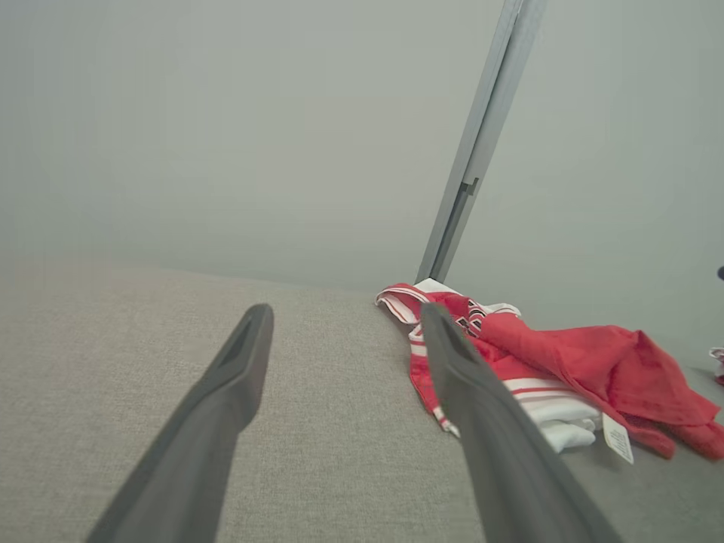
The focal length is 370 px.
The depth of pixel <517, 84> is 675 mm.
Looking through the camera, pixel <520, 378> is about 299 mm away.
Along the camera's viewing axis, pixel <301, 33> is 578 mm out.
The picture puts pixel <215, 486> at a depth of 62 mm.
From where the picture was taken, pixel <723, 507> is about 262 mm away.
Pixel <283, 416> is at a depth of 250 mm.
